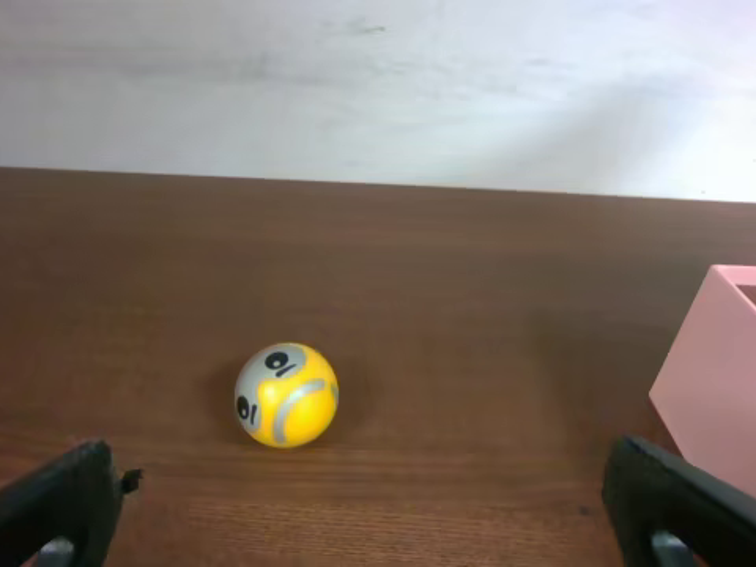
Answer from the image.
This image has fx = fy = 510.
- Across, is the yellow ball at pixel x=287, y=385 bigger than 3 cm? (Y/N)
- Y
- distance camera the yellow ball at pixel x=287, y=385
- I'd estimate 0.274 m.
